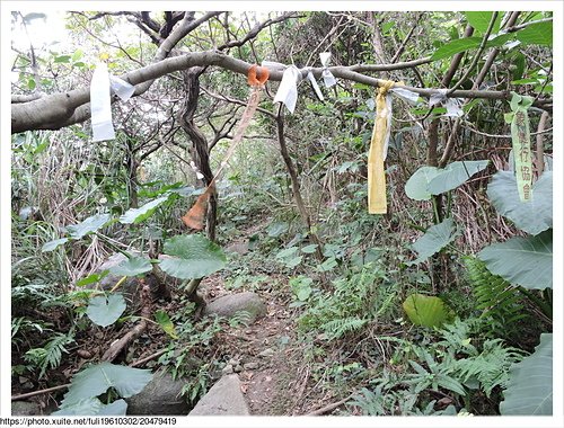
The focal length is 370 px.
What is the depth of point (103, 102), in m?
1.02
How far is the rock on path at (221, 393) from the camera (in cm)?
171.9
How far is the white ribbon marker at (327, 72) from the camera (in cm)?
126.7
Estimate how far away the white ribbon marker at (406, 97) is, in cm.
125.7
